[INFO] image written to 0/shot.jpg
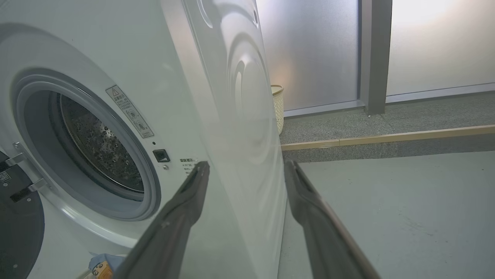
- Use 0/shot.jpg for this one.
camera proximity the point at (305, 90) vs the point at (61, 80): The point at (61, 80)
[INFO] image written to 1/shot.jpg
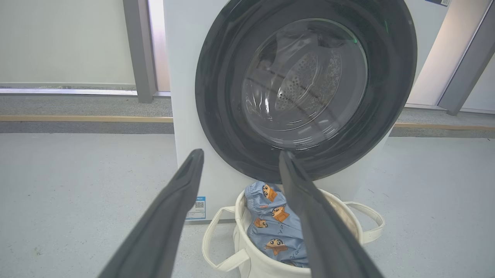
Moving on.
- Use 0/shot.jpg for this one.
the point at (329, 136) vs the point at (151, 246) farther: The point at (329, 136)
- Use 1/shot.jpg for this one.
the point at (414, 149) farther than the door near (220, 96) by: 33.4 inches
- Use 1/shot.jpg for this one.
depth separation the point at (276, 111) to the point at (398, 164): 23.0 inches
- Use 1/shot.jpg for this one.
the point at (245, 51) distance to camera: 14.6 inches
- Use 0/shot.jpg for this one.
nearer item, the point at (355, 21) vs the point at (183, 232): The point at (183, 232)
